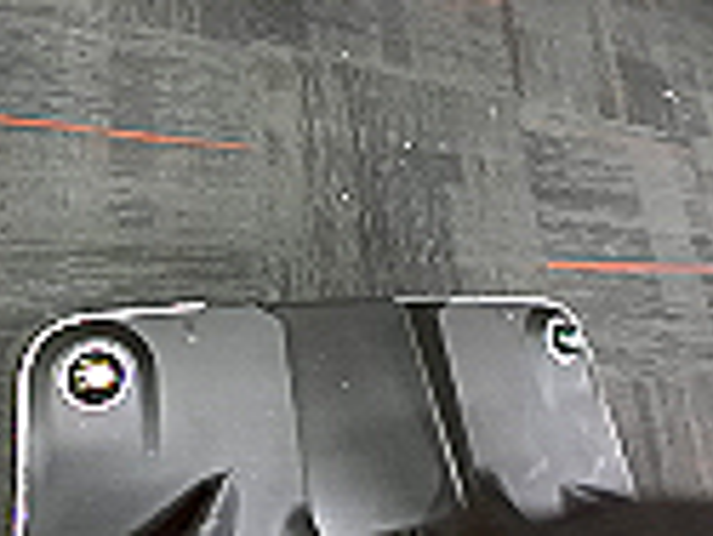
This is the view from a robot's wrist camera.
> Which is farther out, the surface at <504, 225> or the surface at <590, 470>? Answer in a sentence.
Of the surface at <504, 225> and the surface at <590, 470>, the more remote from the camera is the surface at <504, 225>.
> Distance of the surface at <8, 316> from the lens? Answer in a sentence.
The z-distance from the camera to the surface at <8, 316> is 0.600 m.
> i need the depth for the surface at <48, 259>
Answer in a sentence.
From where the picture was taken, the surface at <48, 259> is about 0.641 m away.
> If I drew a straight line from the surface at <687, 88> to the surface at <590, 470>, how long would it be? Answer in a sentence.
The real-world distance between the surface at <687, 88> and the surface at <590, 470> is approximately 1.378 m.
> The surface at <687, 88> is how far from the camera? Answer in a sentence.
The distance between the lens and the surface at <687, 88> is 1.576 m.
